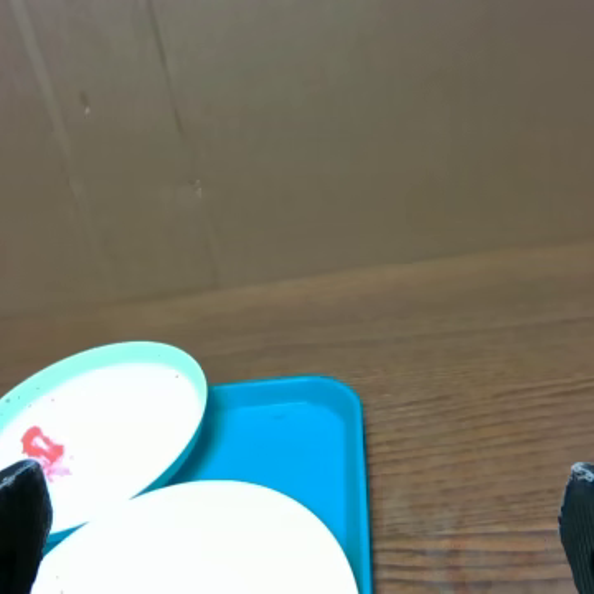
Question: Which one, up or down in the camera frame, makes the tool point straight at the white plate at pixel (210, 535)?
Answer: Down

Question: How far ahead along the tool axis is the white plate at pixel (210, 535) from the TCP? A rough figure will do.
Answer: Roughly 0.15 metres

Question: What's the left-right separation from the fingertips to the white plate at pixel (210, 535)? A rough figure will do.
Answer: Left by 0.05 metres

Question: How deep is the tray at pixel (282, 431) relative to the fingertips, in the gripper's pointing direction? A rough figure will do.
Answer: Roughly 0.24 metres

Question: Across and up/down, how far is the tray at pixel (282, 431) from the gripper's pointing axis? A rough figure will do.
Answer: Left by 0.02 metres and down by 0.18 metres

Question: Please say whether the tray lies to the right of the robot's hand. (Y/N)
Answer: N

